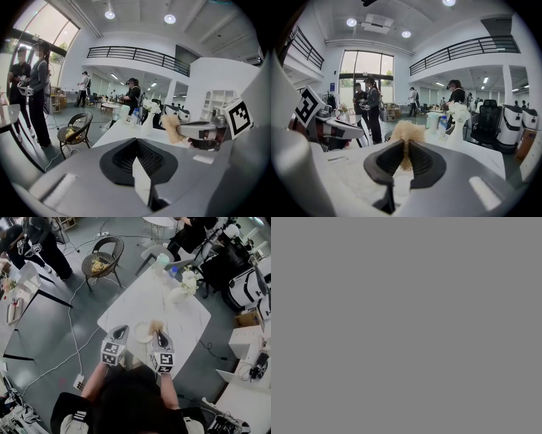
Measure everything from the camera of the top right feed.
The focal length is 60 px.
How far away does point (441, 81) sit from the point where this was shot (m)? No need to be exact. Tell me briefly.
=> Point (441, 81) has a depth from the camera of 4.4 m.
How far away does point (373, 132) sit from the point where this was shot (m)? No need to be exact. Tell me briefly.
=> Point (373, 132) has a depth from the camera of 1.4 m.
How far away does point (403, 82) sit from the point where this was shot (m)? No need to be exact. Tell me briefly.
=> Point (403, 82) has a depth from the camera of 4.7 m.
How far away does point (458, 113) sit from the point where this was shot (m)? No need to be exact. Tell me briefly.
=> Point (458, 113) has a depth from the camera of 0.3 m.
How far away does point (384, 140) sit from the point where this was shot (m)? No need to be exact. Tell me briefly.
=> Point (384, 140) has a depth from the camera of 1.6 m.
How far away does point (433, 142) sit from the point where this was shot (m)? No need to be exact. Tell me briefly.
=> Point (433, 142) has a depth from the camera of 0.4 m.
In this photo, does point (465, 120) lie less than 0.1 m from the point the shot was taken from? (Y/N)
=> N
